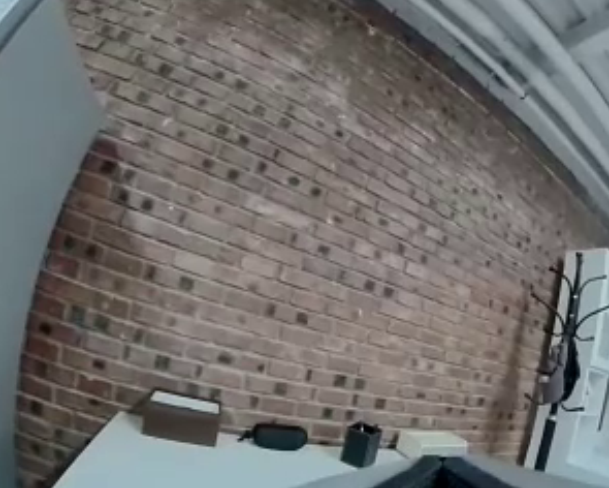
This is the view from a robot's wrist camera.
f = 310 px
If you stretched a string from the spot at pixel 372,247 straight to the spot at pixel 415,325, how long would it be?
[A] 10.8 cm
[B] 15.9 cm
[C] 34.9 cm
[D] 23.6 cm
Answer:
C
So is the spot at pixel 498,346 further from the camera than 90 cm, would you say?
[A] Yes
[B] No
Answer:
A
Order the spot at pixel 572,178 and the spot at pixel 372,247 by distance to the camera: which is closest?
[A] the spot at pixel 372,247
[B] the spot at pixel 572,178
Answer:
A
